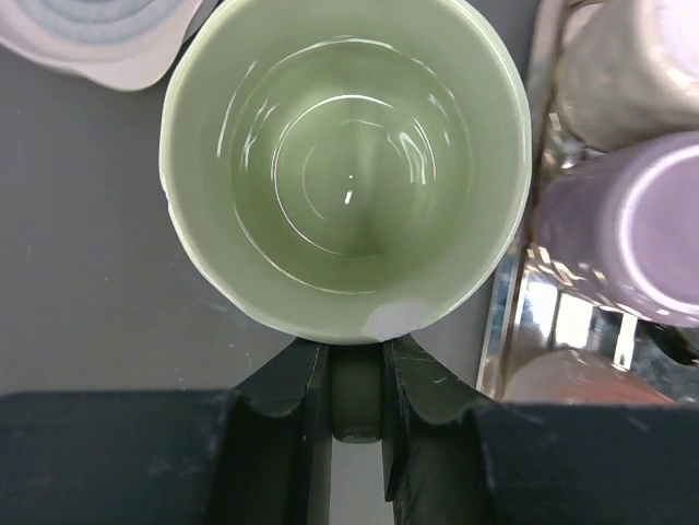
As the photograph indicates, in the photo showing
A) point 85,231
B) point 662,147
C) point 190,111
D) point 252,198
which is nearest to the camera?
point 190,111

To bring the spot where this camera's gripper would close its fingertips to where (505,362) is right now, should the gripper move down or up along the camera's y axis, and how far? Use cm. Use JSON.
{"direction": "down", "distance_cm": 4.3}

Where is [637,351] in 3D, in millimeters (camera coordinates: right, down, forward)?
(174, 55, 261)

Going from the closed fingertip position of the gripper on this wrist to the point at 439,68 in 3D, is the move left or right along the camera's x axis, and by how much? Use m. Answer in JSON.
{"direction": "right", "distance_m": 0.022}

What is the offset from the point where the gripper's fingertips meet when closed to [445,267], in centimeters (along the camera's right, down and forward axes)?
(2.4, -1.8, -3.0)

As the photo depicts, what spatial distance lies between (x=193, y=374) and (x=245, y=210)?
20.3 centimetres

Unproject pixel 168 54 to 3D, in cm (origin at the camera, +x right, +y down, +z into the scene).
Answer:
(-11.1, -12.4, 25.1)

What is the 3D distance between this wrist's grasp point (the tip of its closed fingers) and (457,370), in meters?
0.148

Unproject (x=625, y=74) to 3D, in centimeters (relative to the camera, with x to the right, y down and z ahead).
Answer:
(12.1, -8.4, 18.9)

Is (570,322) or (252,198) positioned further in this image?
(570,322)

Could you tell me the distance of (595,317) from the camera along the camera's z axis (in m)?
0.262

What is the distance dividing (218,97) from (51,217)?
256 mm

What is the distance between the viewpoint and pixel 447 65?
0.364 feet

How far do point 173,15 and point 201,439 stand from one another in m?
0.294

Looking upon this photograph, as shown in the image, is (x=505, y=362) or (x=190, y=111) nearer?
(x=190, y=111)

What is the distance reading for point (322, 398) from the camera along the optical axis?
8.1 cm

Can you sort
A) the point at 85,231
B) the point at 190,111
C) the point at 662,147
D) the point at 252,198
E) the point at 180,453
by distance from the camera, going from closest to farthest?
1. the point at 180,453
2. the point at 190,111
3. the point at 252,198
4. the point at 662,147
5. the point at 85,231

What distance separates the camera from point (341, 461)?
0.285m

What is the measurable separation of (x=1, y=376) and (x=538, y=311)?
377 millimetres

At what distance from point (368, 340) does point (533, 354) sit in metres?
0.194

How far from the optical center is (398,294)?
0.399ft

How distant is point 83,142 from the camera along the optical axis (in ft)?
0.944

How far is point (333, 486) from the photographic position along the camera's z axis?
0.940 ft

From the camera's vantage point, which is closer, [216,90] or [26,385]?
[216,90]

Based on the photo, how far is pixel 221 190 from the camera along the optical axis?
0.116m

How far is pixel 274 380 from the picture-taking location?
0.276ft
